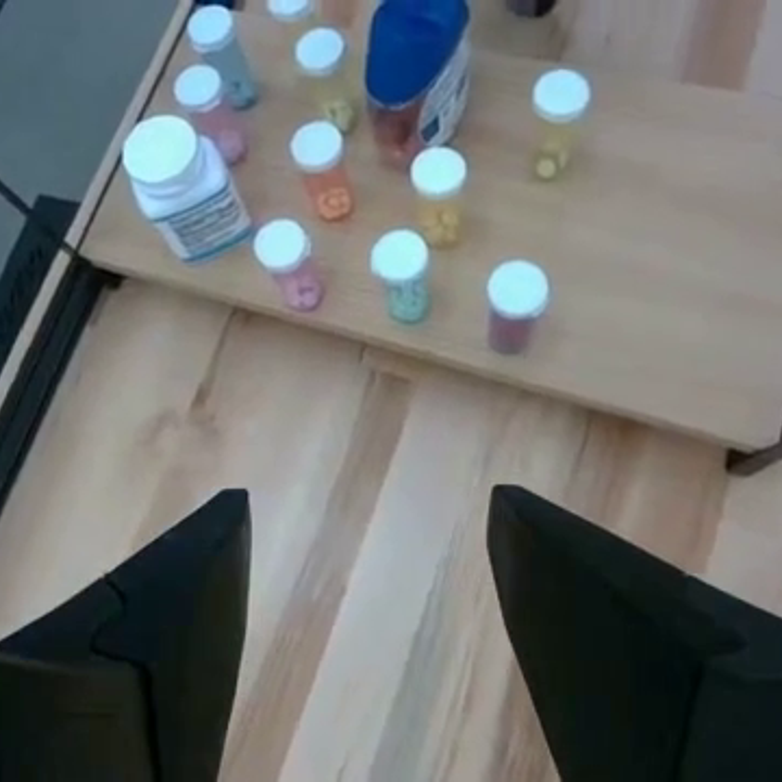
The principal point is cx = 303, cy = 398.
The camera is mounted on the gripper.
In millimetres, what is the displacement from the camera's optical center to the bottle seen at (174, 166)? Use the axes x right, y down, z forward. (-64, -114, 345)
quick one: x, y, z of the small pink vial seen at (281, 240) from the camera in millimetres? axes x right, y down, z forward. (-11, -78, 347)
